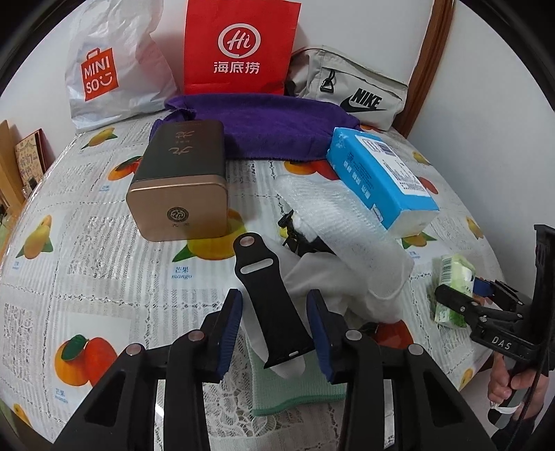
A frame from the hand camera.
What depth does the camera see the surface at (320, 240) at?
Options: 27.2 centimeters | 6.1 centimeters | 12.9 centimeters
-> 12.9 centimeters
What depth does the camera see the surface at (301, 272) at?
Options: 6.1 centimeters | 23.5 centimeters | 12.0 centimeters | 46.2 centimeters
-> 12.0 centimeters
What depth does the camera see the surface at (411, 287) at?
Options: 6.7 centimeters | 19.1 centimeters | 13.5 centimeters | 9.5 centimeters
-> 19.1 centimeters
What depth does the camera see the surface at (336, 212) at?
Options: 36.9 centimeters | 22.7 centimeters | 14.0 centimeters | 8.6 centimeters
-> 14.0 centimeters
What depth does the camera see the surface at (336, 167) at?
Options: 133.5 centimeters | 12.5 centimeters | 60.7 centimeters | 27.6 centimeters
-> 27.6 centimeters
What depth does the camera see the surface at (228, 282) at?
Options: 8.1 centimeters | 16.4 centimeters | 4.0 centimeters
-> 16.4 centimeters
